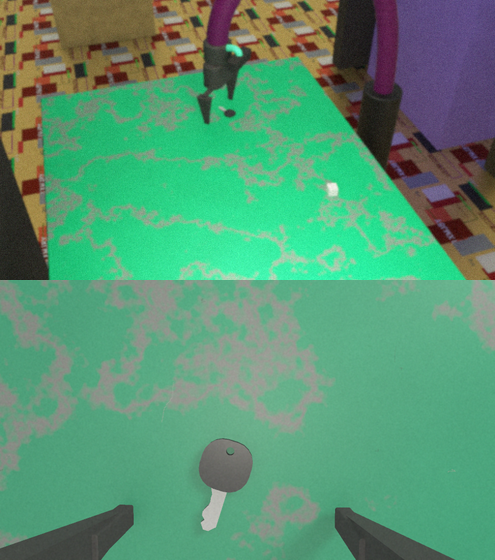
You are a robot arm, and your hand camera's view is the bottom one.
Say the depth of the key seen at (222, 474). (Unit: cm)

13.9 cm

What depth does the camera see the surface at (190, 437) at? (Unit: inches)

5.6 in

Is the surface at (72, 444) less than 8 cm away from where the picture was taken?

no

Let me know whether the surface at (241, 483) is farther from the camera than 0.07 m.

yes

